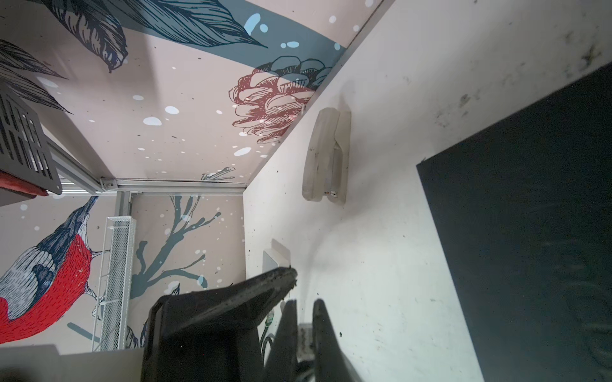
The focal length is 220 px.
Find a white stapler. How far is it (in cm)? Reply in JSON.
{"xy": [326, 158], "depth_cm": 23.8}
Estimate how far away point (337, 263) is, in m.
0.27
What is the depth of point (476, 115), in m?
0.14
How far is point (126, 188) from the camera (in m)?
0.65
